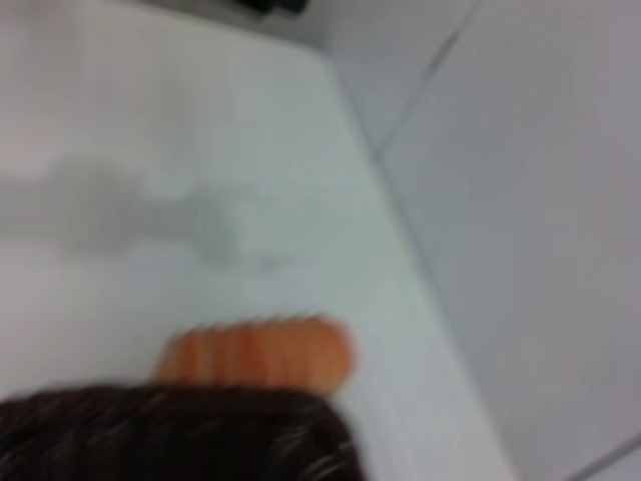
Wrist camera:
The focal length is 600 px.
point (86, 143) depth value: 52.8 cm.
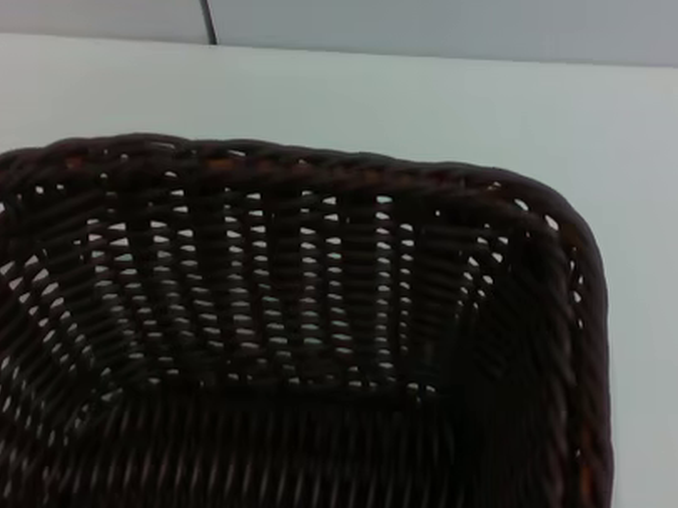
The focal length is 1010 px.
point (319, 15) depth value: 46.8 cm.
